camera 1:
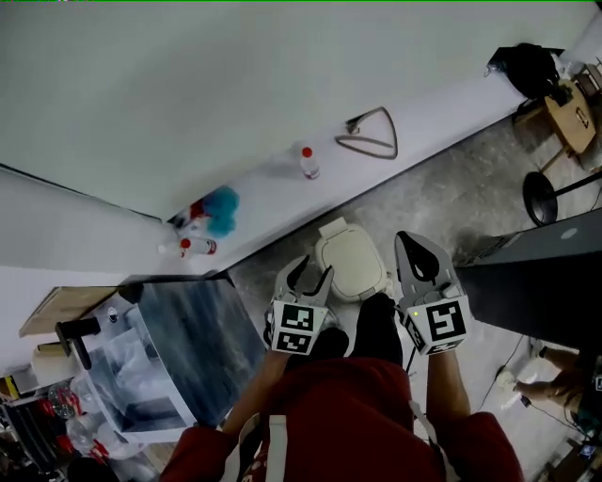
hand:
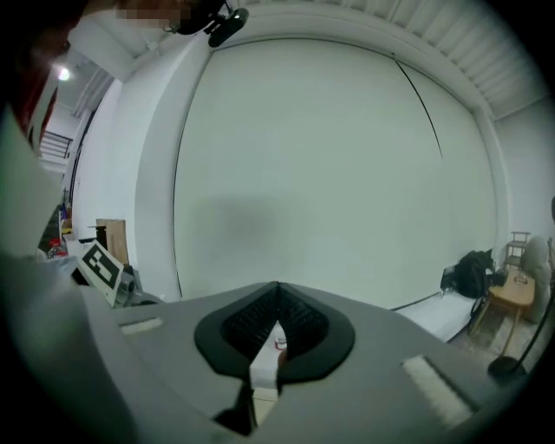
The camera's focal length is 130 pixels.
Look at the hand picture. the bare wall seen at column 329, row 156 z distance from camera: 53 cm
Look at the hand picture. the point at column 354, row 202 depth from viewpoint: 53 cm
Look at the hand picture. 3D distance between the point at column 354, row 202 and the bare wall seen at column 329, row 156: 23 cm
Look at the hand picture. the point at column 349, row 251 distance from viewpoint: 54 cm
